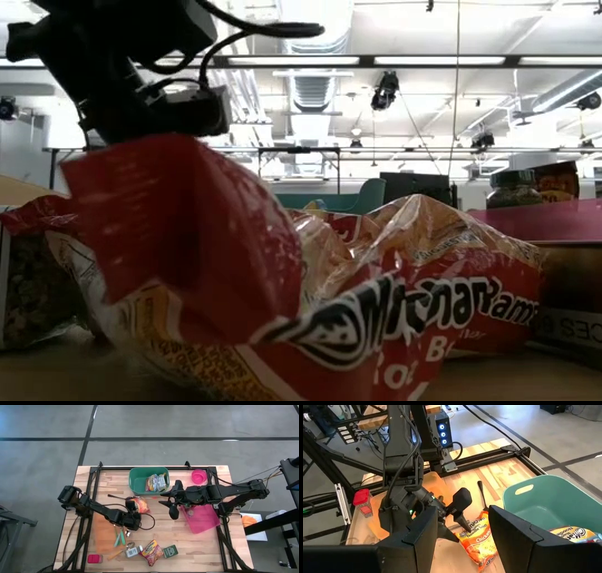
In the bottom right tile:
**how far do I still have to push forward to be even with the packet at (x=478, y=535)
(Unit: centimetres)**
About 23.7 centimetres.

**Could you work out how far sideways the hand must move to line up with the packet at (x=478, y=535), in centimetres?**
Right by 6.0 centimetres.

